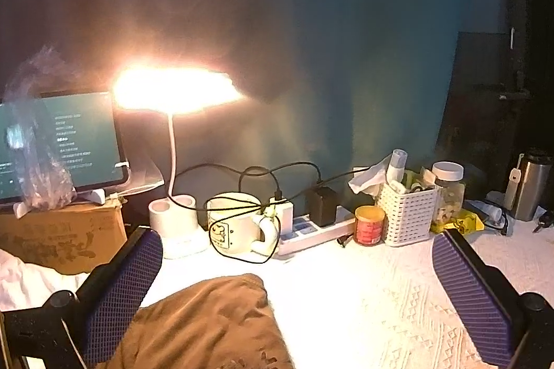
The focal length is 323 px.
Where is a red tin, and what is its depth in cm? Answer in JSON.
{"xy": [368, 225], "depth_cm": 56.6}
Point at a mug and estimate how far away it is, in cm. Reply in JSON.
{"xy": [237, 222], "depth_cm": 52.3}
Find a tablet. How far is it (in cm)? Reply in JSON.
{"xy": [54, 144], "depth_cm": 38.2}
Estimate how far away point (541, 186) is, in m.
0.58
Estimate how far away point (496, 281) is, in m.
0.07
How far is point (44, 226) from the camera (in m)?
0.35
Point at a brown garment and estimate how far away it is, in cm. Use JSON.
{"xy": [216, 364], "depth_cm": 28.5}
